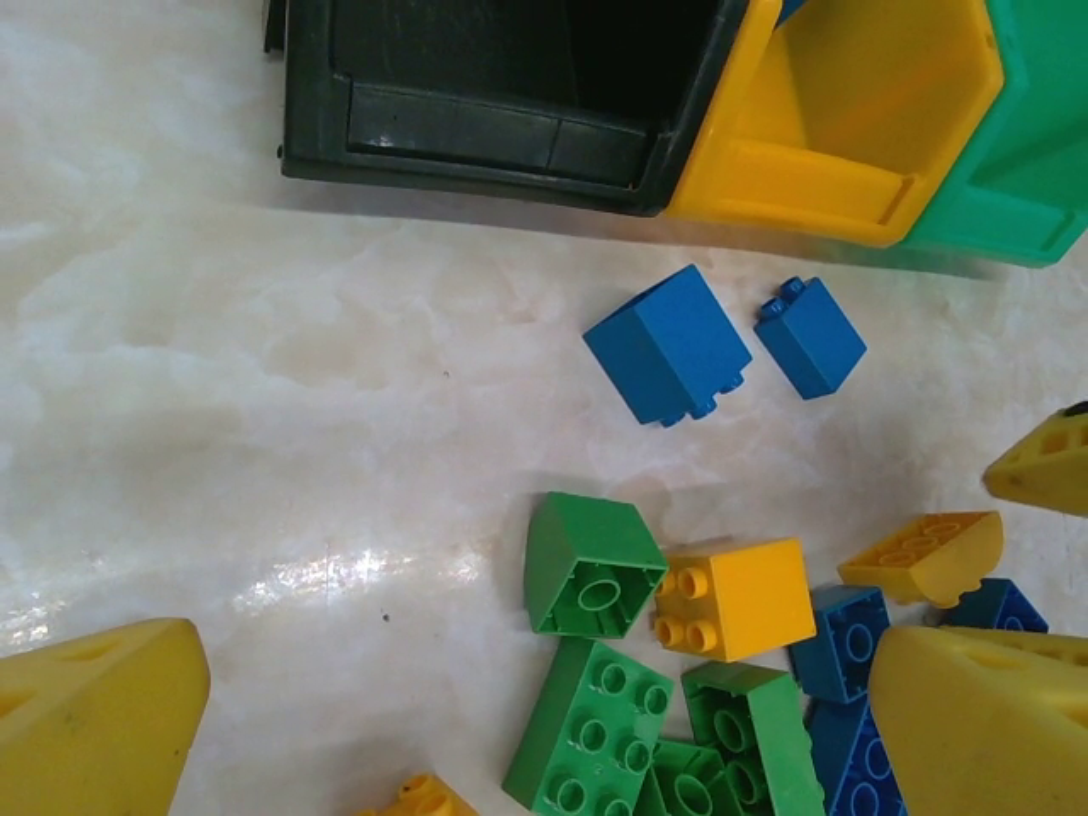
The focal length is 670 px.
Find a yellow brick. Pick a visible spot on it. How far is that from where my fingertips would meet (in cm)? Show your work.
Where the fingertips would meet: at (538, 657), depth ≈ 9.4 cm
Yellow brick: at (735, 599), depth ≈ 20.2 cm
Forward = object depth - fingertip depth = 20.2 - 9.4 = 10.8 cm
Right of the fingertips ≈ 6.1 cm
Down from the fingertips ≈ 2.2 cm
Straight-line distance = √(forward² + right² + down²) = √(10.8² + 6.1² + 2.2²) = 12.6 cm
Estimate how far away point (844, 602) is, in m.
0.240
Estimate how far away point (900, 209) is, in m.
0.261
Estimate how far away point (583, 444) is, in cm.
22.6
